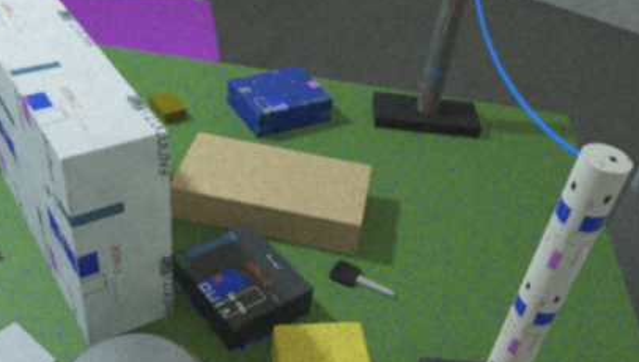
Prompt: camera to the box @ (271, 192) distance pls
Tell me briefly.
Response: Around 21.8 in.

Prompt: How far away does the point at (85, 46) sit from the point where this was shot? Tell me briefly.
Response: Estimated at 17.8 in.

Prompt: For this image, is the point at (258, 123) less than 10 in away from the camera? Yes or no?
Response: no

